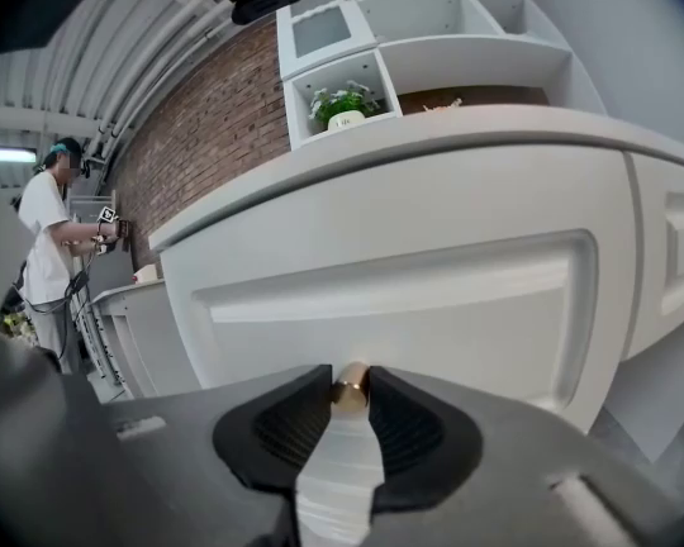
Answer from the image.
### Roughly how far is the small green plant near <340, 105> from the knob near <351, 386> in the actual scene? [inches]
25.3 inches

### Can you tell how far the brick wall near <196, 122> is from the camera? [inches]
36.4 inches

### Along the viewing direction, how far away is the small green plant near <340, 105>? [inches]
17.4 inches

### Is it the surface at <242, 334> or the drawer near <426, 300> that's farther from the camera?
the surface at <242, 334>

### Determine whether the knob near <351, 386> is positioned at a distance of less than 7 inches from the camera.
yes

